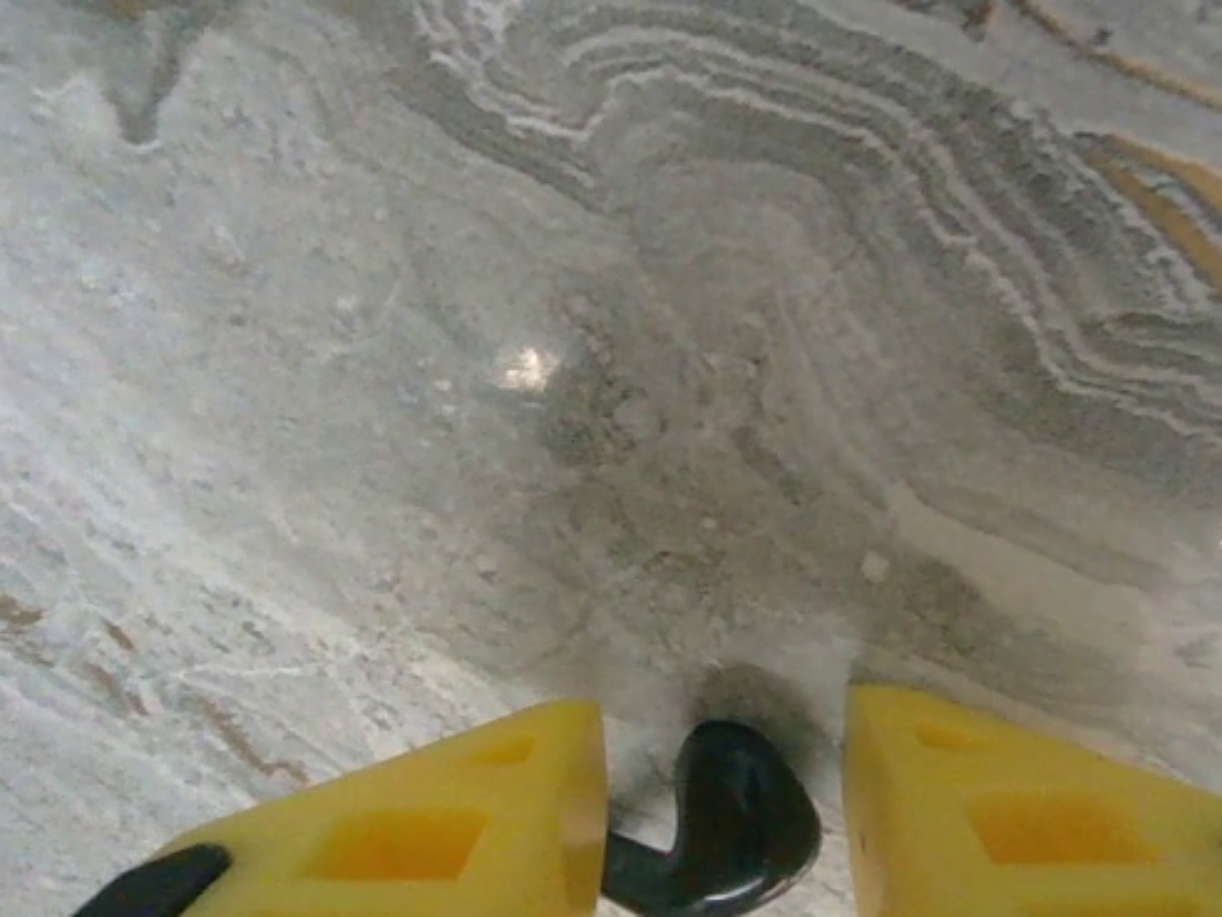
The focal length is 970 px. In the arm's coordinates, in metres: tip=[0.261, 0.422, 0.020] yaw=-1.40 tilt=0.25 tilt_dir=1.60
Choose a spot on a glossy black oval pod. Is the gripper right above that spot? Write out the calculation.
Glossy black oval pod: at (746, 843)
Where the gripper would land: (725, 740)
Error right in the picture ≈ 0.004 m
Error up in the picture ≈ -0.008 m
Picture right, in the arm's axes = (cos(yaw), sin(yaw)) = (cos(-1.40), sin(-1.40)) = (0.170, -0.985)
Picture up, in the arm's axes = (-sin(yaw), cos(yaw)) = (0.985, 0.170)
Move = error right × picture right + error up × picture up = 0.004 × (0.170, -0.985) + (-0.008) × (0.985, 0.170) = (-0.007, -0.005) m
Target = tip + move = (0.261, 0.422) + (-0.007, -0.005) = (0.254, 0.417) m
Length of the move = √((-0.007)² + (-0.005)²) = 0.009 m
Lined up (within 0.02 m)? 0.009 < 0.02, so yes
